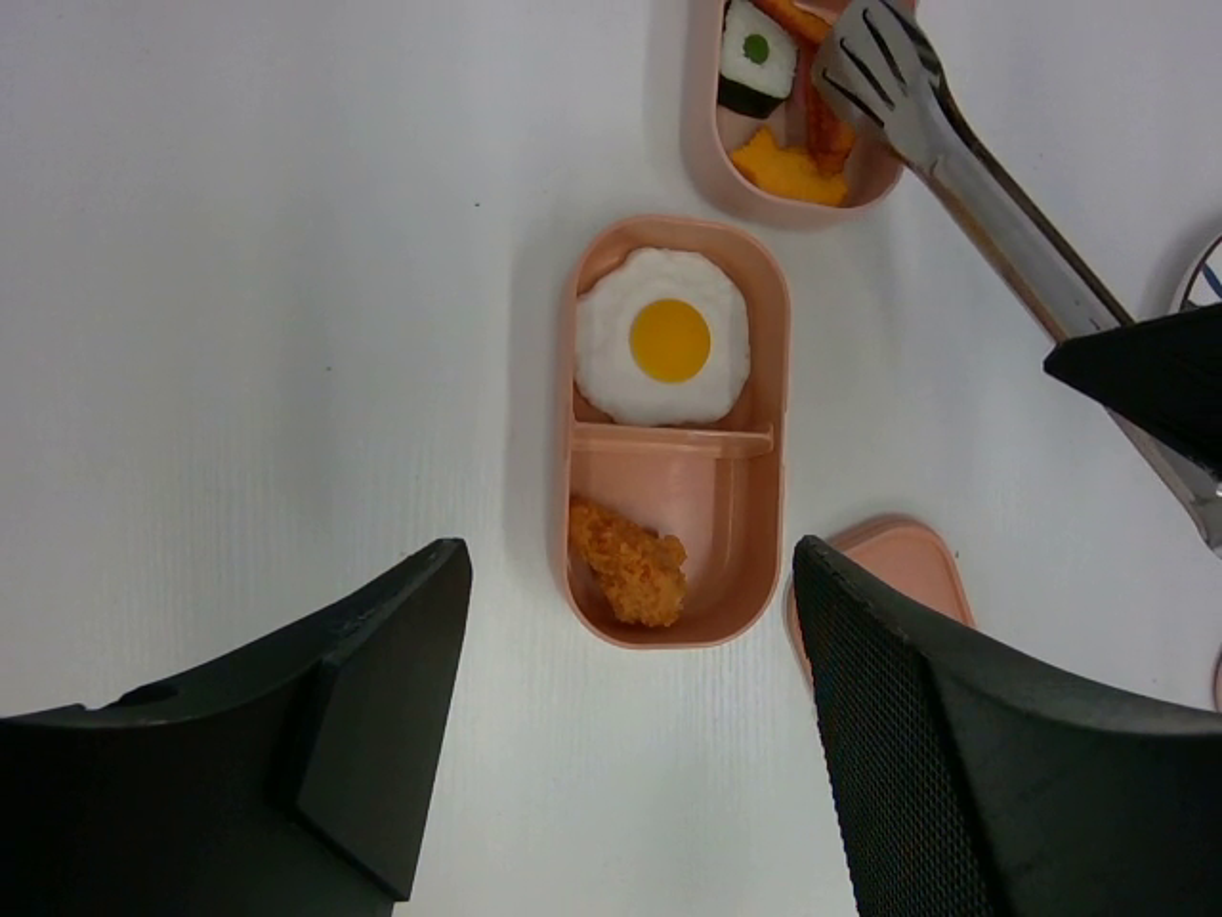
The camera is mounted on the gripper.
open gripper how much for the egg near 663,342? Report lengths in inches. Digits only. 3.3
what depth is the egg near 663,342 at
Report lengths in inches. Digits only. 14.0
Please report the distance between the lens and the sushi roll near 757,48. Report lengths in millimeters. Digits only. 350
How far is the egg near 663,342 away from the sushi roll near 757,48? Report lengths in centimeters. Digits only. 14.6
